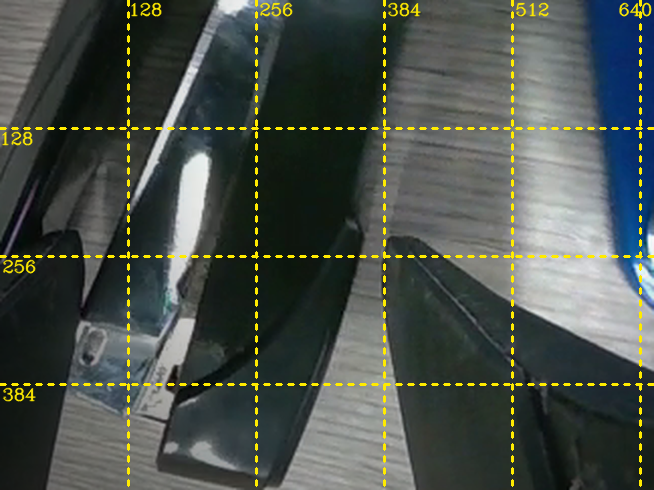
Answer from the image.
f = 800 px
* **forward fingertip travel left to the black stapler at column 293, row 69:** 11 mm
